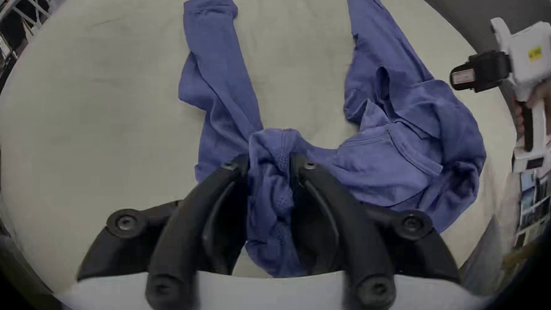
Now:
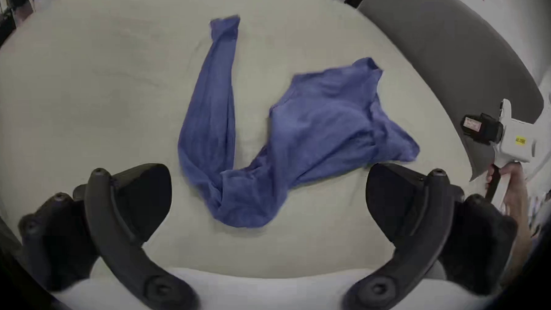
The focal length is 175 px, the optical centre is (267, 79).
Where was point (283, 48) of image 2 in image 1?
[280, 4]
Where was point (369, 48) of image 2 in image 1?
out of view
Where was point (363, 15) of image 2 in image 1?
out of view
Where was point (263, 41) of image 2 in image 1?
[252, 1]
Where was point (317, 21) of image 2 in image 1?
out of view
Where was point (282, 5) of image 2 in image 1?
out of view
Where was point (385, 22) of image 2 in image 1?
out of view
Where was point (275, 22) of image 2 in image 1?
out of view
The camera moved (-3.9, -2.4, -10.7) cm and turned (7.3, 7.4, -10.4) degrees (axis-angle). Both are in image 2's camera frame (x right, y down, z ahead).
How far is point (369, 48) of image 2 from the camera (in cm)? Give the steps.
Match in image 1: out of view, so can't triangulate
Depth by eye ≈ 70.9 cm
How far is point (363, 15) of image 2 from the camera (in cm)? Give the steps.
Match in image 1: out of view, so can't triangulate
Depth by eye ≈ 124.6 cm
